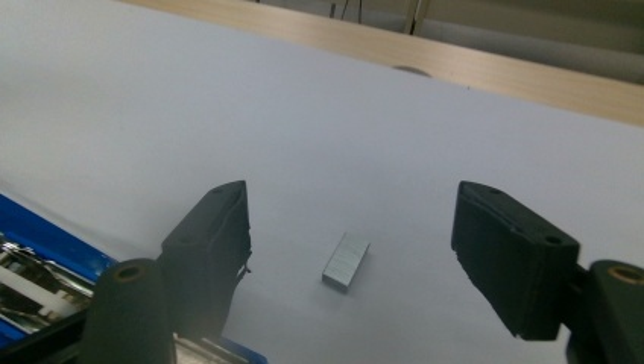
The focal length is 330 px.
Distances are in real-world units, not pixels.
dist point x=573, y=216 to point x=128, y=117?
26.8 centimetres
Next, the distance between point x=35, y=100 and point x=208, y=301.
23.8 centimetres
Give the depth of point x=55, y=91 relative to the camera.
22.6 centimetres
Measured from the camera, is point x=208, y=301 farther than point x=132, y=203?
no
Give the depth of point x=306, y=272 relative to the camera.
15.0 centimetres
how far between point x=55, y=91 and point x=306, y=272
21.9 centimetres
